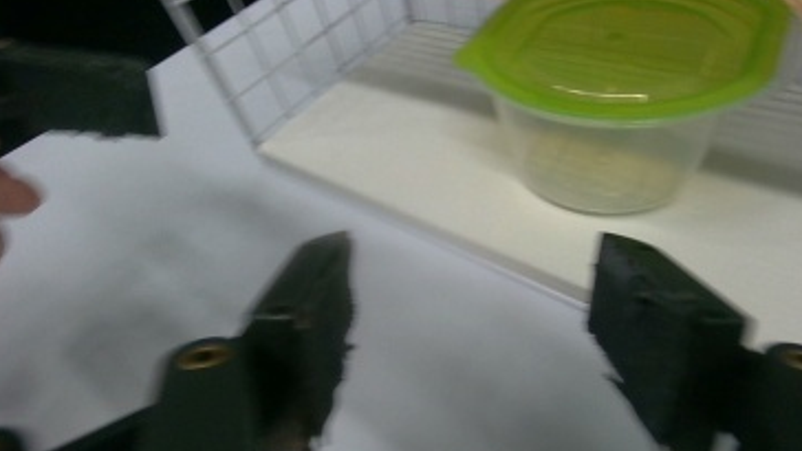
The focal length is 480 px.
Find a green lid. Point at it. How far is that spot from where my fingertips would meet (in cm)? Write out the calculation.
Where the fingertips would meet: at (462, 276), depth ≈ 11.2 cm
Green lid: at (631, 56), depth ≈ 16.8 cm
Ahead = object depth − fingertip depth = 16.8 − 11.2 = 5.6 cm
Right of the fingertips ≈ 6.4 cm
Down from the fingertips ≈ -7.4 cm
Distance = √(ahead² + right² + down²) = √(5.6² + 6.4² + (-7.4)²) = 11.3 cm
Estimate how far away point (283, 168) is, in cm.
27.4
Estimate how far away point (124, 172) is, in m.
0.315
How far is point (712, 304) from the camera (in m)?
0.069
